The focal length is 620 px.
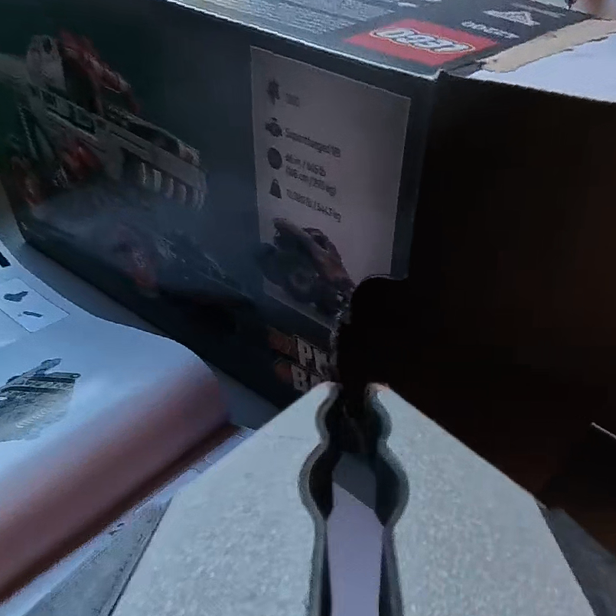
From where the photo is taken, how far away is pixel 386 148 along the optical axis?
0.557 feet

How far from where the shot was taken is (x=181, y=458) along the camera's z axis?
0.237 metres

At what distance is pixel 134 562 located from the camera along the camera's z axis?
8.1cm

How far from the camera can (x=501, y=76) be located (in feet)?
0.493

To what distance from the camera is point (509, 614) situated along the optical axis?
0.069m

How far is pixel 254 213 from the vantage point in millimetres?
218

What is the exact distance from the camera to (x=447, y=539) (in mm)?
83
